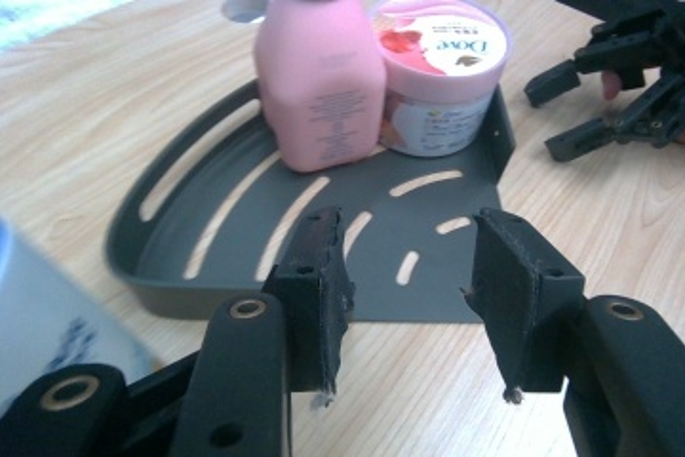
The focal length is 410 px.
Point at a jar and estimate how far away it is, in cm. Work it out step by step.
Position in the image: (440, 79)
Edge pixels: (387, 79), (497, 79)
Apparent size = 497 − 387 = 110 px
Physical size ≈ 6.9 cm
Depth = focal length × physical size ÷ apparent size = 410 × 6.9 ÷ 110 = 25.7 cm
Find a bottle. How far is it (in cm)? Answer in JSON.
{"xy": [316, 80], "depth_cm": 22.0}
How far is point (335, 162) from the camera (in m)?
0.278
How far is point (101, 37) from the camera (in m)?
0.352
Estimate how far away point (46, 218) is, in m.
0.249
